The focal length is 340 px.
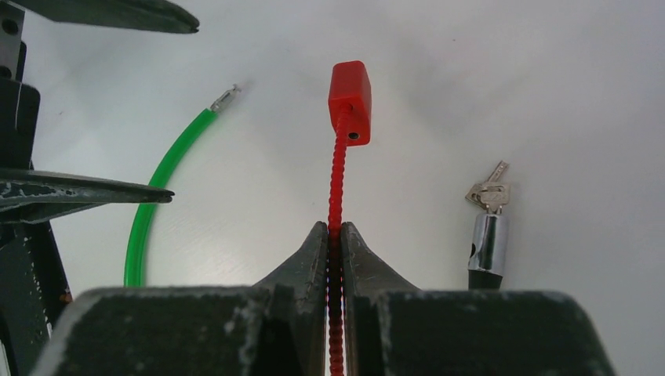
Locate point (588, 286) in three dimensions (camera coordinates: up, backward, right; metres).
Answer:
(-0.064, -0.218, 0.165)

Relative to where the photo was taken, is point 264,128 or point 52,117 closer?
point 264,128

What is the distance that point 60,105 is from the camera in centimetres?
37.5

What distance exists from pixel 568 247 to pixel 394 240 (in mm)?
117

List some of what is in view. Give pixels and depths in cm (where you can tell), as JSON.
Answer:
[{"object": "thin red ribbed cable", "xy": [337, 176]}, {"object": "red lock block", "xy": [350, 90], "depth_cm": 16.4}, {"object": "chrome lock cylinder", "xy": [487, 241], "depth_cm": 22.4}]

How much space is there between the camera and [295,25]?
33.2 centimetres

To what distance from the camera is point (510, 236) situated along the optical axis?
0.237 m

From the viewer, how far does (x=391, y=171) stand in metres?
0.269

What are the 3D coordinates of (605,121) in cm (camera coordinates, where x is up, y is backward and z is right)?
(4.9, -24.3, 19.7)

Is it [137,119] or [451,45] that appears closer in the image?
[451,45]

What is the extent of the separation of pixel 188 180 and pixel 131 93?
5.25 inches

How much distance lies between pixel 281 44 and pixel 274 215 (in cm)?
17.0

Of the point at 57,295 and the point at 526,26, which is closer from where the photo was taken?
the point at 526,26

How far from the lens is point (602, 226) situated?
226 mm

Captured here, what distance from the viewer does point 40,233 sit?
1.105ft

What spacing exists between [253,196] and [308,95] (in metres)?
0.103

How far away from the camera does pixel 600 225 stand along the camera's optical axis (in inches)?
8.90

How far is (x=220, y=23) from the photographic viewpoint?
0.355 m
